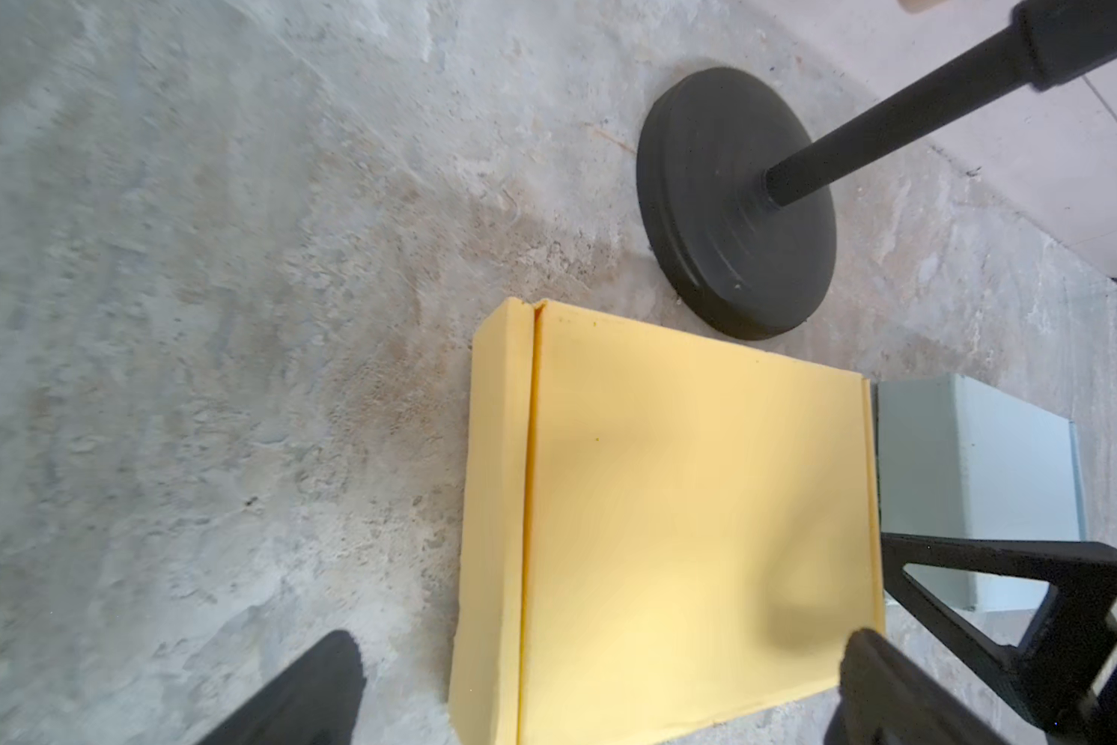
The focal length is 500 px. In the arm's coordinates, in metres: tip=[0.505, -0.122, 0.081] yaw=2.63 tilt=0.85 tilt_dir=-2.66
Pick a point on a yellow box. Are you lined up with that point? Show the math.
Yellow box: at (671, 584)
Spot straight below the gripper: (530, 624)
Offset right in the image ≈ 0.043 m
Offset up in the image ≈ 0.003 m
Image right, in the arm's axes = (cos(yaw), sin(yaw)) = (cos(2.63), sin(2.63)) = (-0.872, 0.490)
Image up, in the arm's axes = (-sin(yaw), cos(yaw)) = (-0.490, -0.872)
Move = offset right × image right + offset up × image up = 0.043 × (-0.872, 0.490) + 0.003 × (-0.490, -0.872) = (-0.039, 0.018) m
New position = tip + move = (0.505, -0.122) + (-0.039, 0.018) = (0.466, -0.104) m
Distance to move = √((-0.039)² + 0.018²) = 0.043 m
Lined up (within 0.02 m)? 0.043 ≥ 0.02, so no
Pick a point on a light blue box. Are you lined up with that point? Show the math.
Light blue box: at (976, 453)
Spot straight below the gripper: (530, 624)
Offset right in the image ≈ 0.236 m
Offset up in the image ≈ 0.042 m
Image right, in the arm's axes = (cos(yaw), sin(yaw)) = (cos(2.63), sin(2.63)) = (-0.872, 0.490)
Image up, in the arm's axes = (-sin(yaw), cos(yaw)) = (-0.490, -0.872)
Move = offset right × image right + offset up × image up = 0.236 × (-0.872, 0.490) + 0.042 × (-0.490, -0.872) = (-0.226, 0.079) m
New position = tip + move = (0.505, -0.122) + (-0.226, 0.079) = (0.279, -0.043) m
Distance to move = √((-0.226)² + 0.079²) = 0.239 m
Lined up (within 0.02 m)? 0.239 ≥ 0.02, so no
